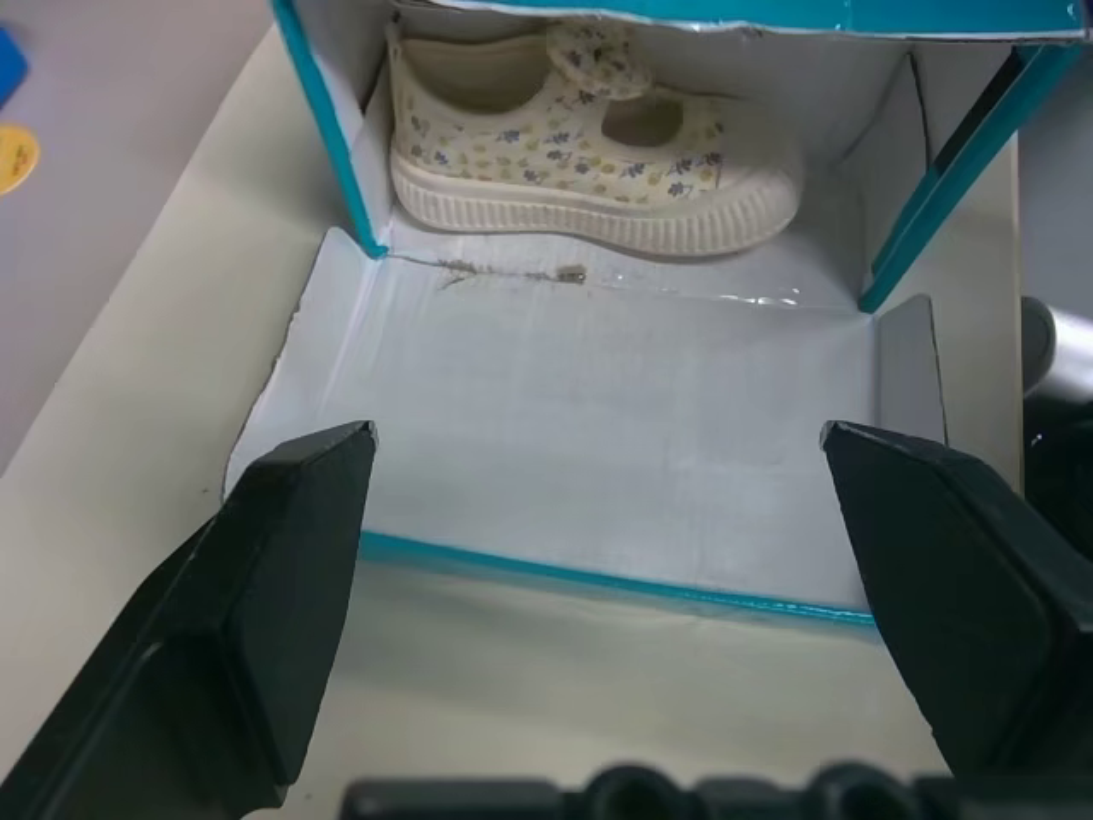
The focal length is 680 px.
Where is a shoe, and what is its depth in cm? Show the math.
Location: (537, 132)
Endpoints: (395, 111), (802, 158)
Span in pixels = √((802 − 395)² + (158 − 111)²) = 410 px
Physical span ≈ 15.3 cm
Depth = focal length × physical span / span in pixels = 680 × 15.3 / 410 = 25.4 cm
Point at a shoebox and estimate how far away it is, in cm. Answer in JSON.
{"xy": [598, 414], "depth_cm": 25.7}
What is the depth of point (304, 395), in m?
0.257
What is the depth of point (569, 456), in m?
0.251
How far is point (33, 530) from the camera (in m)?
0.244
